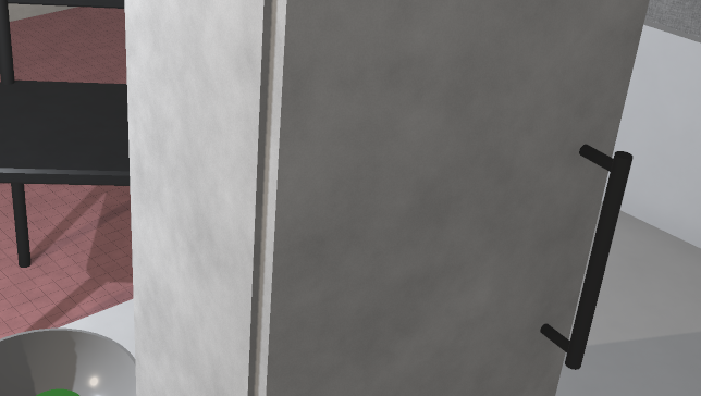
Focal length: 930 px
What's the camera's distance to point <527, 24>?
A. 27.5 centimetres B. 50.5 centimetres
B
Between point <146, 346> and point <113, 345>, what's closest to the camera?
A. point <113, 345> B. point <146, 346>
B
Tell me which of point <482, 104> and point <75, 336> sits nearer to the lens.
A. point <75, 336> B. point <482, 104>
B
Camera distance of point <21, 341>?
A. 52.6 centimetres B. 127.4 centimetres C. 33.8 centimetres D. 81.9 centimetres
D
